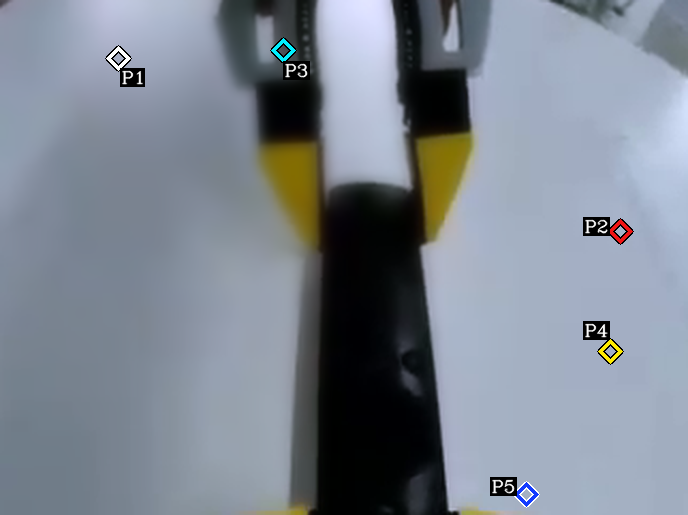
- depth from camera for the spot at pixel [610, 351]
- approx. 19 centimeters
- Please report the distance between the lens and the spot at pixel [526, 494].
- approx. 14 centimeters
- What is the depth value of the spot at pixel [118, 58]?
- approx. 26 centimeters
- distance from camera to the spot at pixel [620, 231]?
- approx. 26 centimeters
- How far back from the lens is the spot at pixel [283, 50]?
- approx. 15 centimeters
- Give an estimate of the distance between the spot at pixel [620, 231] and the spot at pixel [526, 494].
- approx. 19 centimeters
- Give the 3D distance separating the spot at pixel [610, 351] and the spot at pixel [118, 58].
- approx. 35 centimeters
